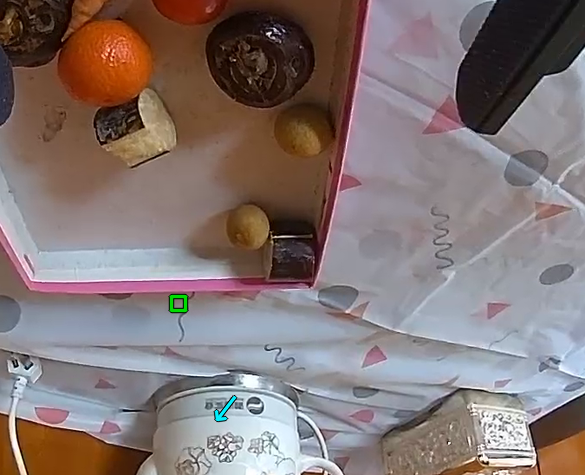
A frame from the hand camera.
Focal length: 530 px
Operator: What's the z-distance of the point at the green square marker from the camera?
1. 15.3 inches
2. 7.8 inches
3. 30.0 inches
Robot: 1.
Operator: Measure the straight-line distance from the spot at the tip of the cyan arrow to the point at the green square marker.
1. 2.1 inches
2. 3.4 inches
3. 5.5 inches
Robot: 3.
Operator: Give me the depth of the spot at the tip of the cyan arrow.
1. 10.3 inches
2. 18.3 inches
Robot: 2.
